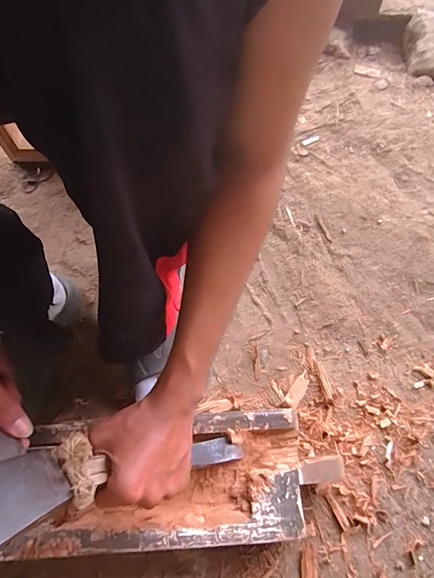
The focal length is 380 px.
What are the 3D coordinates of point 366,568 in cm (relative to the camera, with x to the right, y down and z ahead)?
(17.3, 32.3, 43.9)

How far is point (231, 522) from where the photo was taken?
41.4cm

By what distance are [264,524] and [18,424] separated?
27.2 centimetres

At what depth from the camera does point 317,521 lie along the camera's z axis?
461 mm

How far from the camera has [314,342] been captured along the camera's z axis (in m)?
0.555

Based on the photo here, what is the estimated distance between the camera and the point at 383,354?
550 mm

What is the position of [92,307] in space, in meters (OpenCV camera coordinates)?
(-0.196, 0.029, 0.597)

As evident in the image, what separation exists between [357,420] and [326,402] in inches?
1.82

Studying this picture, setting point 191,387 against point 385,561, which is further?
point 385,561

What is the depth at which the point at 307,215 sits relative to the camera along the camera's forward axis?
0.642 metres

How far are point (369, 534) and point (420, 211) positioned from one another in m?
0.487

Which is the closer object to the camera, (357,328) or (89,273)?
(357,328)

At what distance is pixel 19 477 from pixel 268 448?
265 millimetres

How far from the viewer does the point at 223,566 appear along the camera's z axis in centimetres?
44.0

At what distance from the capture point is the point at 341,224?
2.073 ft

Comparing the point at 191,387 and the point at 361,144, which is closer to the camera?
the point at 191,387

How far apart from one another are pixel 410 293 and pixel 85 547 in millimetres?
544

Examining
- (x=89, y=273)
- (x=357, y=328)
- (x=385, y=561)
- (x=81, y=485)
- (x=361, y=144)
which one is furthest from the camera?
(x=361, y=144)

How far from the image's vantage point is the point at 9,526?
0.932 ft

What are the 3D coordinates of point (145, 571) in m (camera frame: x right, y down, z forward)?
(-0.084, 0.333, 0.446)

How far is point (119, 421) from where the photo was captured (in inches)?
14.60

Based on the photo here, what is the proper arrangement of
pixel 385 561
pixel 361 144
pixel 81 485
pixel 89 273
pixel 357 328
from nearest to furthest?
pixel 81 485, pixel 385 561, pixel 357 328, pixel 89 273, pixel 361 144

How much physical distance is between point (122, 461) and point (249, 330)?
273 millimetres
